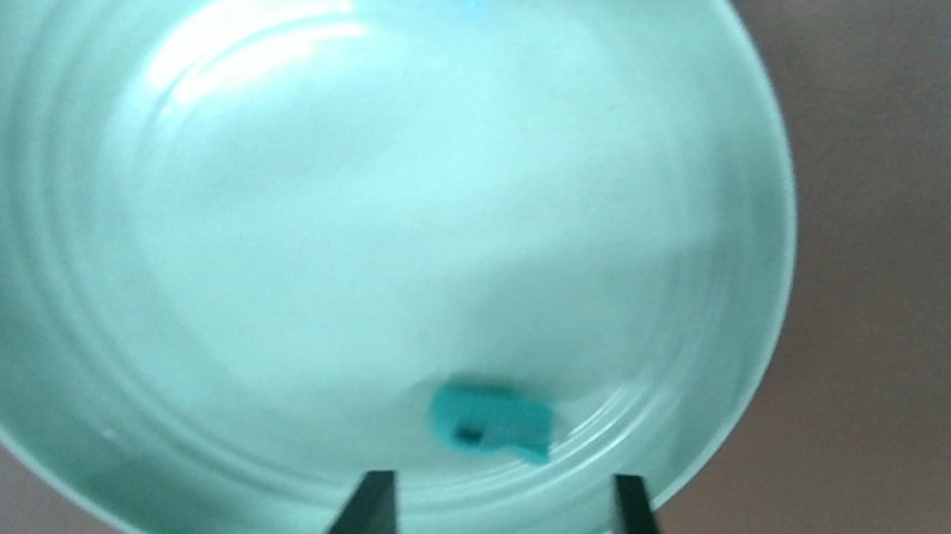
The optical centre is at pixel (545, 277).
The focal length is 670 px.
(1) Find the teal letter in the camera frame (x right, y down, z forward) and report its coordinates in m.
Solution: [-0.015, 0.040, 0.184]
